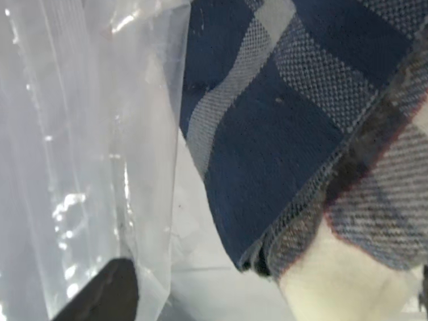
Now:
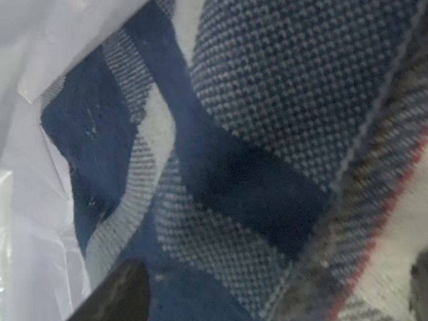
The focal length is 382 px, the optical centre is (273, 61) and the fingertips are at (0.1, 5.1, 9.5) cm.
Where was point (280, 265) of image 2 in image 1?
[369, 92]
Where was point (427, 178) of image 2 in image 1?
out of view
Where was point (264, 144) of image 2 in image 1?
[370, 5]
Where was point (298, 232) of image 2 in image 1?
[386, 68]
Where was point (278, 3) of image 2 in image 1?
out of view
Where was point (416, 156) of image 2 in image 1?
out of view
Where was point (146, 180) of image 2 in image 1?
[259, 50]
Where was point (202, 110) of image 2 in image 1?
out of view
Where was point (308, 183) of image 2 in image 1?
[398, 33]
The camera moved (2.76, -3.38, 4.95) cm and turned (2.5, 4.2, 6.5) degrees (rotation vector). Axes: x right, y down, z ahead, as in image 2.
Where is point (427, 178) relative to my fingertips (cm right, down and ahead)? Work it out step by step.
Same point in image 1: out of view, so can't triangulate
Depth ≈ 8.7 cm
Right of the camera ≈ 3.5 cm
Down from the camera ≈ 2.5 cm
Offset = (right, down, depth) - fingertips = (3.5, 2.5, 8.7) - (0.1, 5.1, 9.5) = (3.4, -2.6, -0.8) cm
Between the fingers? no
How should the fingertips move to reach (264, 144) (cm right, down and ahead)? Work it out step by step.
Same point in image 1: (370, 5)
Lens distortion: small, but non-square pixels can throw off triangulation
Depth ≈ 9.8 cm
Right of the camera = (x - centre x) × depth / focal length = (264 - 273) × 9.8 / 382 = -0.2 cm
Down from the camera = (y - centre y) × depth / focal length = (144 - 61) × 9.8 / 382 = 2.1 cm
Offset = (right, down, depth) - fingertips = (-0.2, 2.1, 9.8) - (0.1, 5.1, 9.5) = (-0.3, -3.0, 0.3) cm
Between the fingers? no
